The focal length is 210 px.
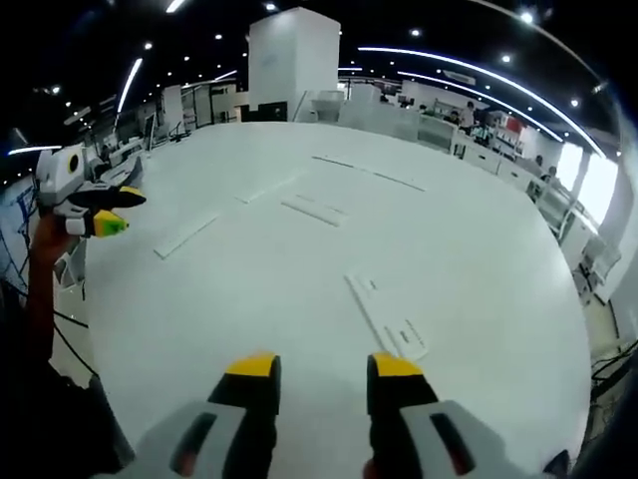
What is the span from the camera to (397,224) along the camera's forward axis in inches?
11.15

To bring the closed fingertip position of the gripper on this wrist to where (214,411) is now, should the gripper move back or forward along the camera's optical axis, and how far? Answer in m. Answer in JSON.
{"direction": "back", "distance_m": 0.075}

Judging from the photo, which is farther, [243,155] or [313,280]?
[243,155]

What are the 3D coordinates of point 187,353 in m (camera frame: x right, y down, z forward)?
(-0.111, 0.084, 0.135)

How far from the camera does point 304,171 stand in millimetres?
424

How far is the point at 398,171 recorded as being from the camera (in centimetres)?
46.3

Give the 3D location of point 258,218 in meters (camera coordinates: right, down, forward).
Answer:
(-0.087, -0.049, 0.283)

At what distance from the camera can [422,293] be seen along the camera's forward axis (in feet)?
0.63

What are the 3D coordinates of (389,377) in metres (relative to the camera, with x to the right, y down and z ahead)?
(0.029, 0.052, 0.074)

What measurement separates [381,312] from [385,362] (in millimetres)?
94

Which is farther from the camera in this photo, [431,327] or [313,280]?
[313,280]

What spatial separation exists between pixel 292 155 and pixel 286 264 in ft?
1.34

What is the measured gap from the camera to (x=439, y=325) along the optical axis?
6.46 inches

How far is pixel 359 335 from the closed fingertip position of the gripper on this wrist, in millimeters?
40

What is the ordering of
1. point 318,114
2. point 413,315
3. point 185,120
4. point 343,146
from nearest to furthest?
point 413,315
point 343,146
point 318,114
point 185,120

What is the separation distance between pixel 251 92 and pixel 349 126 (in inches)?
100.71

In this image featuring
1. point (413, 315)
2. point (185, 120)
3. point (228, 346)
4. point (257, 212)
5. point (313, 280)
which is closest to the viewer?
point (228, 346)

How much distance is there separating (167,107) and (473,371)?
7.24 metres

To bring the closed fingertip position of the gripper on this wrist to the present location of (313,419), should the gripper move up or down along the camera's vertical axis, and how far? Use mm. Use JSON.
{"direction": "down", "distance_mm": 56}

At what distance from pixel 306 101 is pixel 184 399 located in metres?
2.97

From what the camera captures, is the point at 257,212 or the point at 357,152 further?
the point at 357,152

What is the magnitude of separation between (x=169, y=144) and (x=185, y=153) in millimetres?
594

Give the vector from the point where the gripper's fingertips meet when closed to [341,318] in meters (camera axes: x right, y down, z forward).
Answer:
(0.006, 0.000, 0.045)

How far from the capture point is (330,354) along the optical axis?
14.7 centimetres

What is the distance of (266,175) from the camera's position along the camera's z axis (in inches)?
15.99

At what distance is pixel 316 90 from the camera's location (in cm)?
244.2

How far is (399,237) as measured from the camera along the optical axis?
26.1cm
